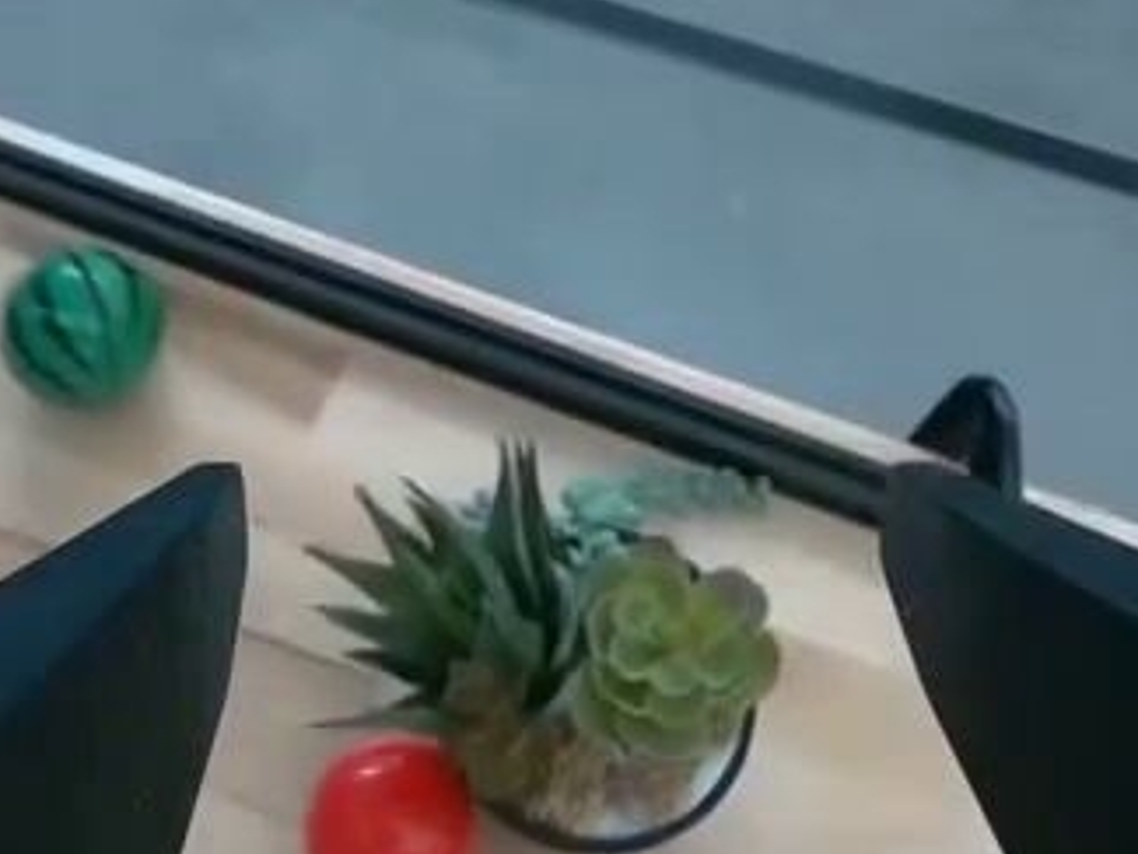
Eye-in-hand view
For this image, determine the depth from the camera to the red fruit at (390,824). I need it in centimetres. Close to 34.7 centimetres.
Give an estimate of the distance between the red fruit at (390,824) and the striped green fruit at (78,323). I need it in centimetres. Roughly 20.8 centimetres.
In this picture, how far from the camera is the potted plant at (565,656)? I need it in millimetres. Around 331 millimetres.
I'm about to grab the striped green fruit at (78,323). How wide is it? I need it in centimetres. The striped green fruit at (78,323): about 5.8 centimetres.
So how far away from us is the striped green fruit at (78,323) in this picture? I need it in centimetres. 42.0 centimetres.
